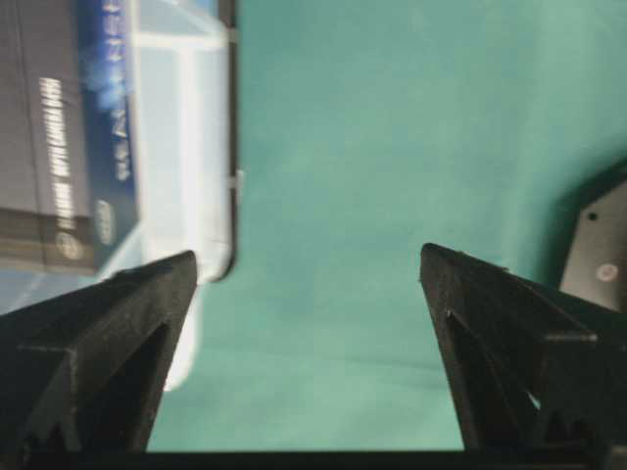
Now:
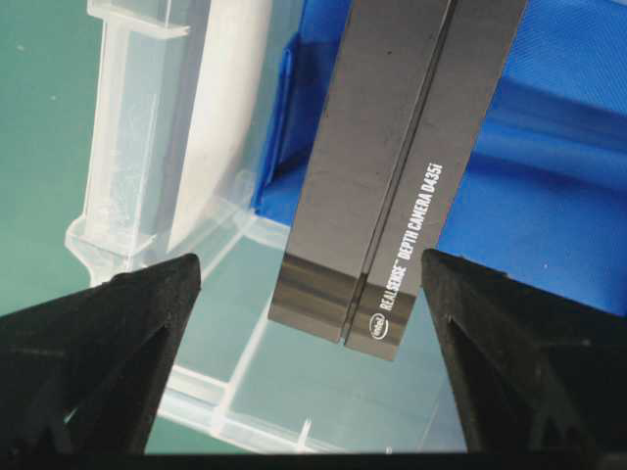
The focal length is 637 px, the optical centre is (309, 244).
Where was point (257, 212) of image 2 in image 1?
out of view
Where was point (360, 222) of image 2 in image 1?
out of view
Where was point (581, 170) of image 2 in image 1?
out of view
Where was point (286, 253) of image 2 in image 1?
out of view
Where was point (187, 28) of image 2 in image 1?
out of view
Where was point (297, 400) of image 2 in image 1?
out of view
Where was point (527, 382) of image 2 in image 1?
on the gripper
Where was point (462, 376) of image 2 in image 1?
on the gripper
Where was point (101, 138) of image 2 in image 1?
out of view
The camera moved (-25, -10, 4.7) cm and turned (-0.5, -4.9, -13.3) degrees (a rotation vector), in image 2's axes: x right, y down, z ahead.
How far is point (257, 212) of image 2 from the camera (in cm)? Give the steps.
In image 1: out of view, so can't triangulate
Depth by eye ≈ 33.4 cm
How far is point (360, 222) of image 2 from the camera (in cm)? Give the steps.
In image 1: out of view, so can't triangulate
Depth by eye ≈ 23.2 cm
